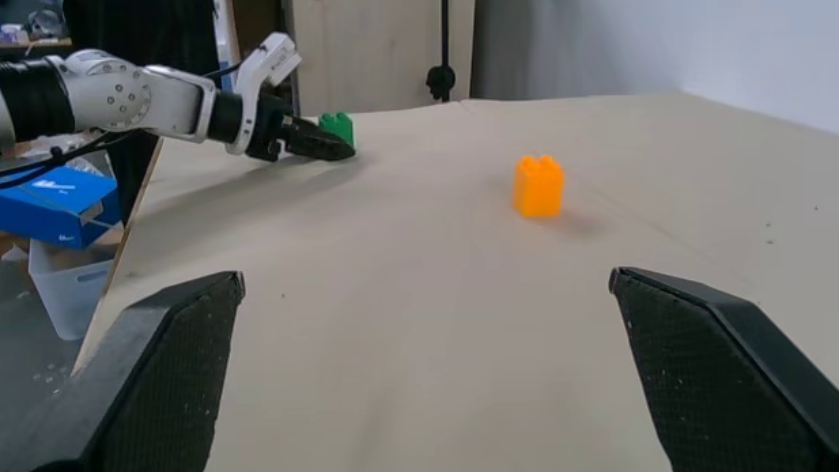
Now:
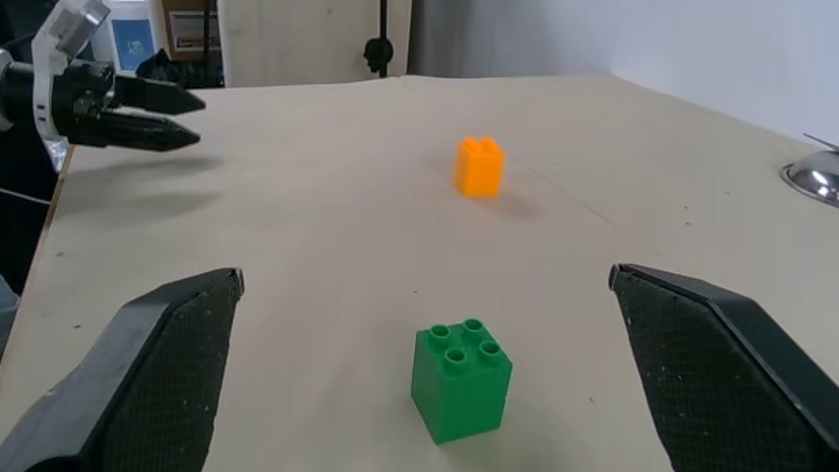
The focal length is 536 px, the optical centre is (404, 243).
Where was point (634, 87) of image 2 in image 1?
[707, 103]
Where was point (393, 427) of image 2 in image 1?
[440, 451]
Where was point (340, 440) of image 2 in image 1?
[385, 461]
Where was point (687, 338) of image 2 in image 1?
on the gripper
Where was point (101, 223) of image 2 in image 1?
[168, 246]
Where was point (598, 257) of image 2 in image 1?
hidden
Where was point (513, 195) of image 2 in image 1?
[574, 215]
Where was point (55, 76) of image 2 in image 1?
moved
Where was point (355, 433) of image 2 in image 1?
[401, 455]
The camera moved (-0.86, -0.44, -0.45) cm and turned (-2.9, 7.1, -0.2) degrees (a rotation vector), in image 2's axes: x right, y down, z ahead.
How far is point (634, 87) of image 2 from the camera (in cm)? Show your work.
In image 1: (707, 103)
Lens distortion: small
With the camera's turn undone = (707, 103) rotated by (2.9, -7.1, 0.2) degrees = (629, 84)
Disparity in x = 629 - 634 = -5 px, too small to triangulate
Estimated depth ~ 83.8 cm
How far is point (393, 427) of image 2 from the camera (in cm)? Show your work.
In image 1: (440, 451)
Lens distortion: small
With the camera's turn undone = (440, 451) rotated by (2.9, -7.1, 0.2) degrees = (373, 420)
Disparity in x = 373 - 393 = -20 px
Pixels from centre = 373 - 404 = -31 px
Depth = (focal length * move right - pixels from centre * move ahead) / disparity = (536 * (-0.86) - (-31) * (-0.45)) / (-20) = (-460.96 - 13.95) / (-20) = -474.91 / (-20) = 23.7 cm
